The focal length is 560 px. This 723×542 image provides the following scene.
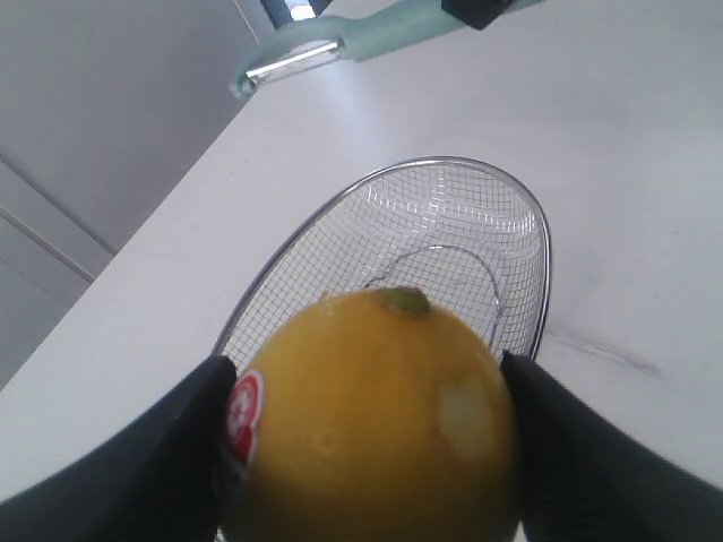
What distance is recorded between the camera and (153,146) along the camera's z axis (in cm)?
92.6

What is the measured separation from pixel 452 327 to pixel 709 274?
0.337m

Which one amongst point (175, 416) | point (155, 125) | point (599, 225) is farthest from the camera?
point (155, 125)

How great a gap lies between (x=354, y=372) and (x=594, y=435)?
0.037 m

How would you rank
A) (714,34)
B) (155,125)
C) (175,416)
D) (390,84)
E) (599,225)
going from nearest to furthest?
(175,416), (599,225), (714,34), (390,84), (155,125)

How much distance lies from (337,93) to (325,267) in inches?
10.26

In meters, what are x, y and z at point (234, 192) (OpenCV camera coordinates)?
(-0.134, -0.083, 0.587)

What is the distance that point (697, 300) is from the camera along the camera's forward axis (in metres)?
0.356

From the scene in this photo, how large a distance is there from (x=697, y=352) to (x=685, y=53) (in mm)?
279

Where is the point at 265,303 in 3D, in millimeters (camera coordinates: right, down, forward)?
(-80, 27, 465)

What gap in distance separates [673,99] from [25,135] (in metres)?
0.783

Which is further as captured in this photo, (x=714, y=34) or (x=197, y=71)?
(x=197, y=71)

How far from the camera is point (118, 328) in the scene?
0.563 m

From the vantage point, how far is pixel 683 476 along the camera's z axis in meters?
0.075

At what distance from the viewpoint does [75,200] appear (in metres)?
0.846

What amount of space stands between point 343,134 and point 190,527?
51.3 centimetres

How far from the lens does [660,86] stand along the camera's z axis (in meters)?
0.462

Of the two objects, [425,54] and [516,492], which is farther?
[425,54]

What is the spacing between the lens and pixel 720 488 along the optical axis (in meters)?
0.299

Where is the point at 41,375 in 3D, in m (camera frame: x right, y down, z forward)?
(-0.321, 0.104, 0.568)

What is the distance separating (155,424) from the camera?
88 millimetres

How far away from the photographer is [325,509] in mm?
80
